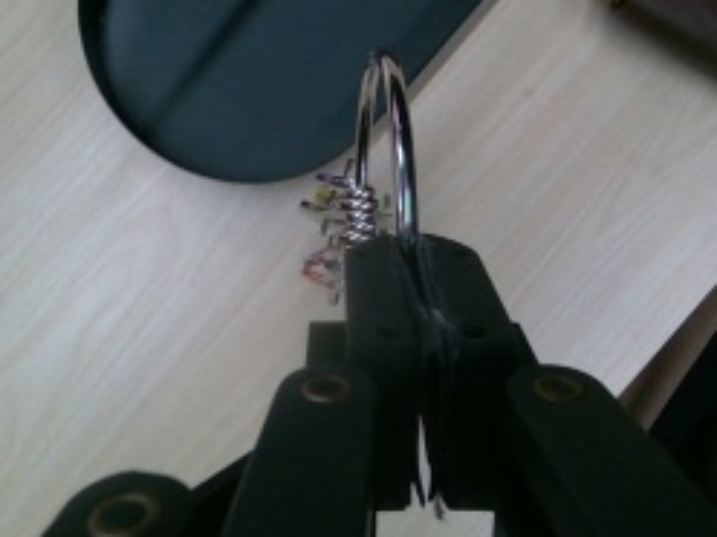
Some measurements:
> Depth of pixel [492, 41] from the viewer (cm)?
around 32.3 cm
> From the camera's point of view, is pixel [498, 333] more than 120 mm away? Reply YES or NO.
NO
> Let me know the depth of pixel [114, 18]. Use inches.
around 11.9 in
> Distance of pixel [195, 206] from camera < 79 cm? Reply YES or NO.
YES
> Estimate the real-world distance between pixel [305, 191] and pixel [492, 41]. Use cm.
around 12.5 cm
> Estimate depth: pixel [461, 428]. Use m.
around 0.082 m
